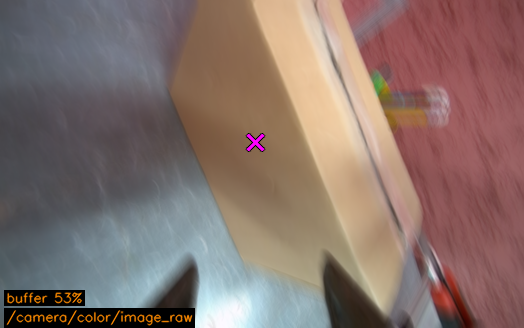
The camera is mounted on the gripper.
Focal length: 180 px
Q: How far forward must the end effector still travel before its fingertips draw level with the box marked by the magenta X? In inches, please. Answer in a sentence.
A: The fingertips would draw level with the box marked by the magenta X after a forward move of 2.5 inches.
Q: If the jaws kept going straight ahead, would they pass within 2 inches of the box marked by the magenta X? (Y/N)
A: Y
